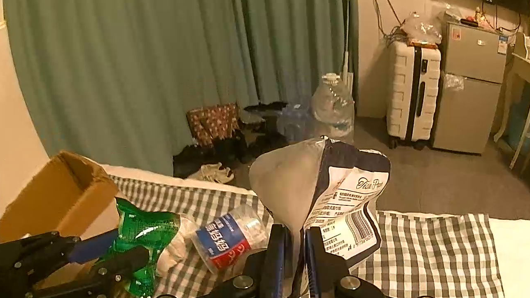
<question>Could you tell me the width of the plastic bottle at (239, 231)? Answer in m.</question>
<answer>0.052m</answer>
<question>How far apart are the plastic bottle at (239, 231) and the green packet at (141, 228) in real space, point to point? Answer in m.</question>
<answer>0.133m</answer>
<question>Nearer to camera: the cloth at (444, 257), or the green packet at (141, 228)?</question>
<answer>the green packet</answer>
